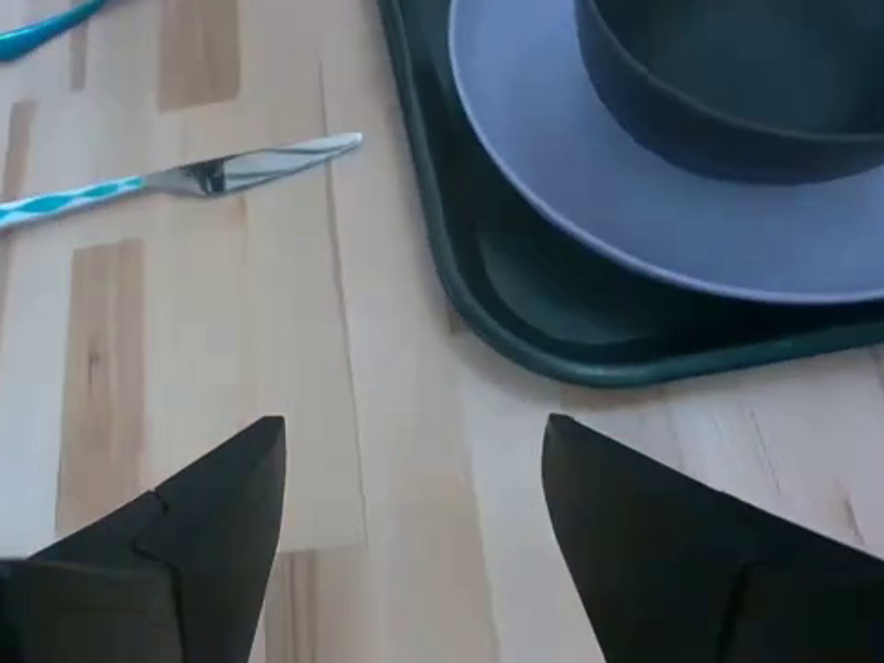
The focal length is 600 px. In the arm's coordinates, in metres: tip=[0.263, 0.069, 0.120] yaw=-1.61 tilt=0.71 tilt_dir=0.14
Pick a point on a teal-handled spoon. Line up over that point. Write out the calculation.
Teal-handled spoon: at (15, 43)
Where the gripper would land: (434, 497)
Gap right in the picture ≈ -0.230 m
Gap up in the picture ≈ 0.252 m
Picture right, in the arm's axes = (cos(yaw), sin(yaw)) = (cos(-1.61), sin(-1.61)) = (-0.039, -0.999)
Picture up, in the arm's axes = (-sin(yaw), cos(yaw)) = (0.999, -0.039)
Move = gap right · picture right + gap up · picture up = -0.230 · (-0.039, -0.999) + 0.252 · (0.999, -0.039) = (0.261, 0.220) m
Goal = tip + move = (0.263, 0.069) + (0.261, 0.220) = (0.524, 0.289) m
Length of the move = √(0.261² + 0.220²) = 0.341 m
Lined up before the move (within 0.02 m)? 0.341 ≥ 0.02, so no
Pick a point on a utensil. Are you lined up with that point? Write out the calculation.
Utensil: at (212, 177)
Where the gripper would land: (434, 497)
Gap right in the picture ≈ -0.103 m
Gap up in the picture ≈ 0.153 m
Picture right, in the arm's axes = (cos(yaw), sin(yaw)) = (cos(-1.61), sin(-1.61)) = (-0.039, -0.999)
Picture up, in the arm's axes = (-sin(yaw), cos(yaw)) = (0.999, -0.039)
Move = gap right · picture right + gap up · picture up = -0.103 · (-0.039, -0.999) + 0.153 · (0.999, -0.039) = (0.157, 0.097) m
Goal = tip + move = (0.263, 0.069) + (0.157, 0.097) = (0.420, 0.166) m
Length of the move = √(0.157² + 0.097²) = 0.185 m
Lined up (within 0.02 m)? 0.185 ≥ 0.02, so no
